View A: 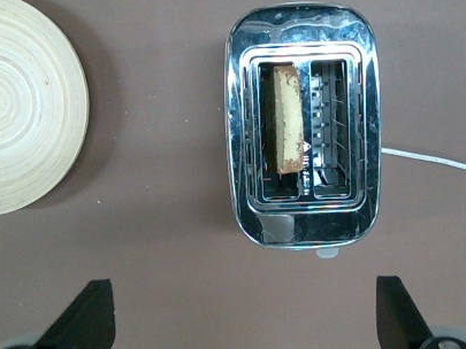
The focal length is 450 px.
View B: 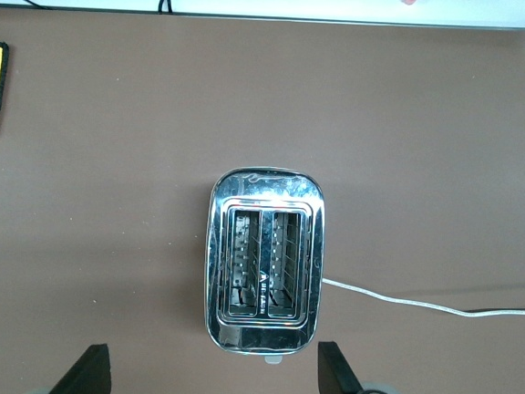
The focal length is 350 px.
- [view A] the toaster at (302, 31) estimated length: 25.1 cm.
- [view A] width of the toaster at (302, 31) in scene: 15.7 cm.
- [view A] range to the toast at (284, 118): 44.0 cm.
